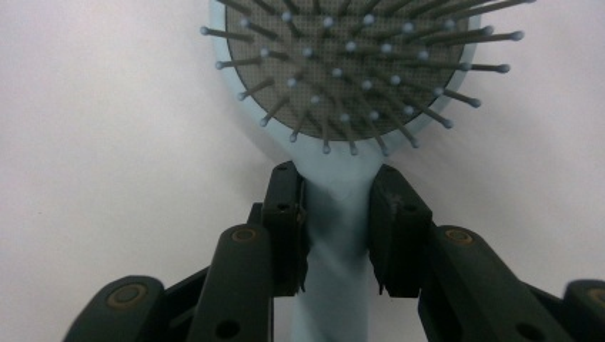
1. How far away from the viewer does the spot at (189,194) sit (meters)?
about 0.105 m
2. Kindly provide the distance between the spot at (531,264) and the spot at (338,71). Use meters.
about 0.121 m
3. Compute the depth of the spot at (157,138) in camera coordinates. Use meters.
about 0.099 m
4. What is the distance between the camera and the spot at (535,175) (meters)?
about 0.118 m
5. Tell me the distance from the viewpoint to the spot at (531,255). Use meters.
about 0.127 m
